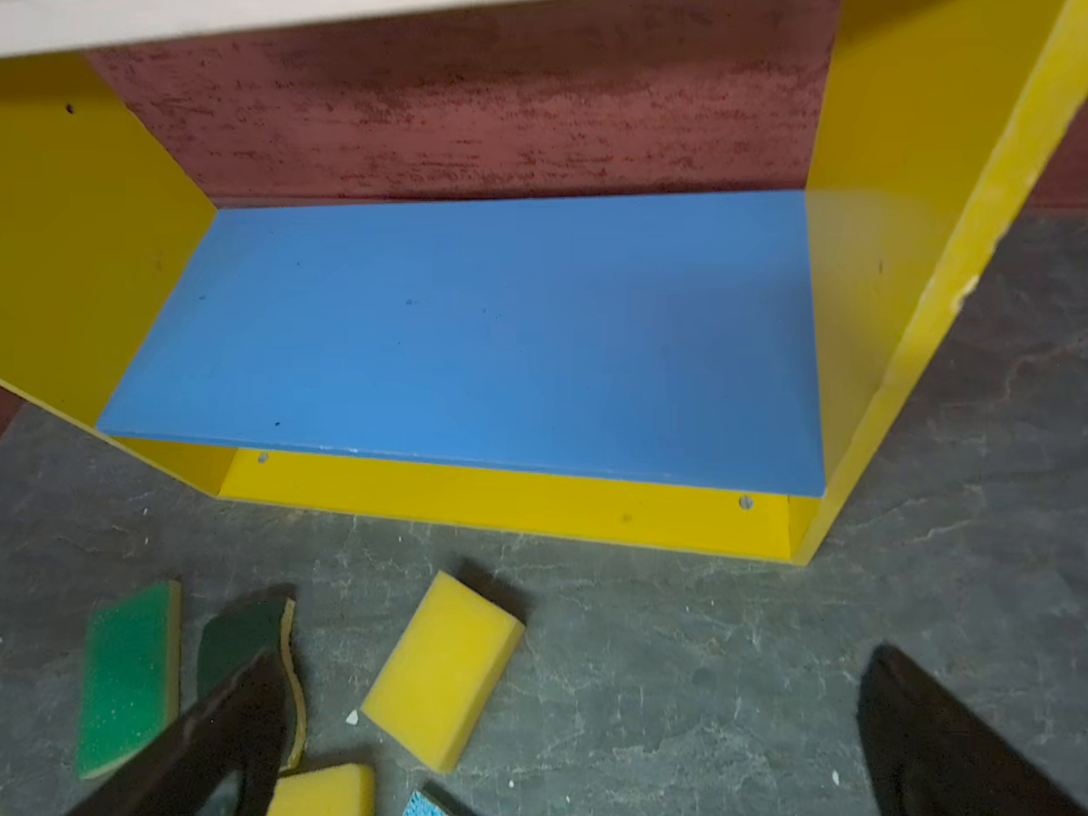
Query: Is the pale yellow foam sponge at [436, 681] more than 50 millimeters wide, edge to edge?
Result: Yes
